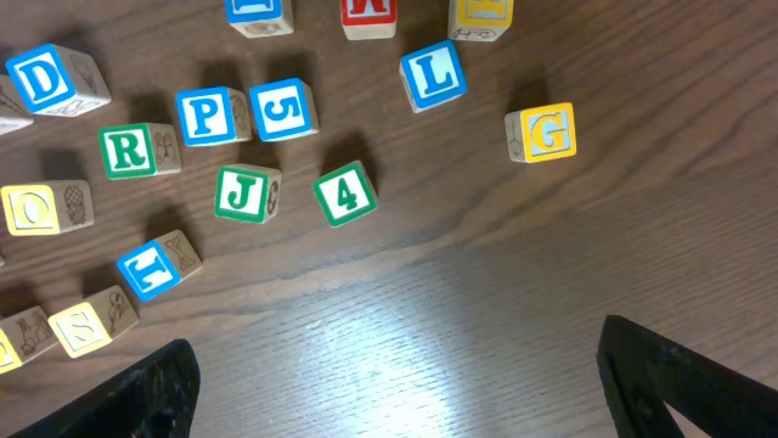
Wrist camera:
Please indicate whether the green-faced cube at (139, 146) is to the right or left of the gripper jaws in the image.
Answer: left
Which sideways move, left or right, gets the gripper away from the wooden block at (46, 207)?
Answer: right
